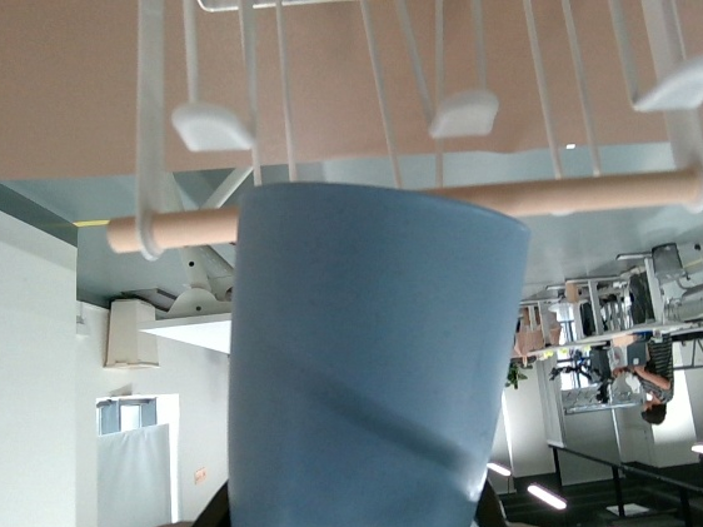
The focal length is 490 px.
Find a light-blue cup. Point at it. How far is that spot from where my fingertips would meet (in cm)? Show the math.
Where the fingertips would meet: pixel (360, 489), depth ≈ 16.4 cm
Light-blue cup: pixel (375, 401), depth ≈ 9.2 cm
Ahead = object depth − fingertip depth = 9.2 − 16.4 = -7.2 cm
Right of the fingertips ≈ 0.8 cm
Down from the fingertips ≈ -4.4 cm
Distance = √(ahead² + right² + down²) = √((-7.2)² + 0.8² + (-4.4)²) = 8.5 cm
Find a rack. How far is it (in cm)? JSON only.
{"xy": [463, 114], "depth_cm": 18.6}
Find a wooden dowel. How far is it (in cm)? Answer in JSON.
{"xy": [587, 194], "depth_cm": 19.2}
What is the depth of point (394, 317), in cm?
8.8
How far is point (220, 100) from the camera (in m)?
0.38
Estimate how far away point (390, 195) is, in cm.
8.2
